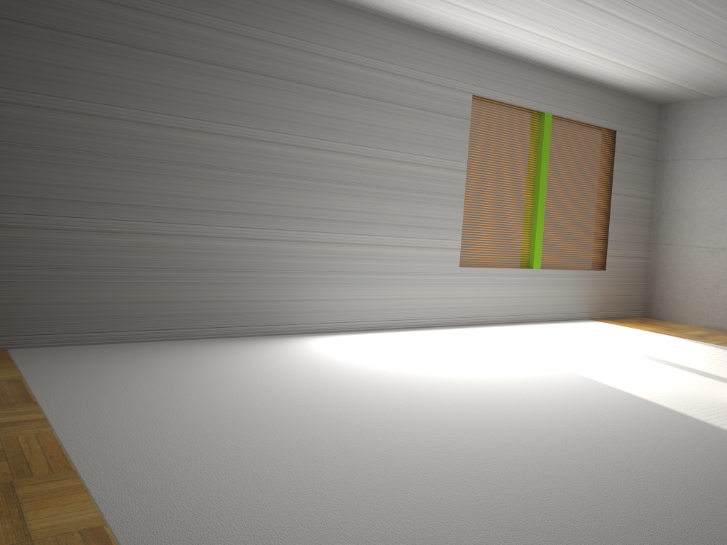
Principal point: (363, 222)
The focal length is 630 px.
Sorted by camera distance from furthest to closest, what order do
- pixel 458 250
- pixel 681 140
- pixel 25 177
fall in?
1. pixel 681 140
2. pixel 458 250
3. pixel 25 177

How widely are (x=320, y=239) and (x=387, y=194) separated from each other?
0.90 m

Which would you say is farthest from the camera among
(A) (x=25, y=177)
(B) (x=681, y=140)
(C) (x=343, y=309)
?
(B) (x=681, y=140)

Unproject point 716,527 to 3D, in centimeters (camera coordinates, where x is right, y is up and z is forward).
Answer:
(140, -121, 248)

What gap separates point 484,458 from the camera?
9.99 ft

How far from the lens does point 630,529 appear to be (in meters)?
2.41

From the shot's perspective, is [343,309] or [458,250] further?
[458,250]

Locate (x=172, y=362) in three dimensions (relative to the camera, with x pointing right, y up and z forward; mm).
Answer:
(-1355, -991, 4443)

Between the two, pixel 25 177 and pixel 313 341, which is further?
pixel 313 341

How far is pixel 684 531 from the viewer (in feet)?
7.98

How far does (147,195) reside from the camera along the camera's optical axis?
4971 millimetres

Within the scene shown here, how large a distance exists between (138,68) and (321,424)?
10.3 ft

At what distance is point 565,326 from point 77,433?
608 centimetres

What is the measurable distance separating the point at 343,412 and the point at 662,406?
2234 mm

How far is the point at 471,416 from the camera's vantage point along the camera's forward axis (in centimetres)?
370

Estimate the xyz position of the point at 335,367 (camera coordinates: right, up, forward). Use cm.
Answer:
(-21, -108, 464)

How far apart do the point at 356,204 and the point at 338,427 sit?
122 inches

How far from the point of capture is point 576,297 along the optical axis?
8.28 meters

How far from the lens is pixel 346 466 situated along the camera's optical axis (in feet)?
9.23

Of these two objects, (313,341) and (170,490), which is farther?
(313,341)

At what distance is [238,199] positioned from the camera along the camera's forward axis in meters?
5.43

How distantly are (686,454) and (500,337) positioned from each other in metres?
3.21

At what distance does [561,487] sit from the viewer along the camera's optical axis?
277cm
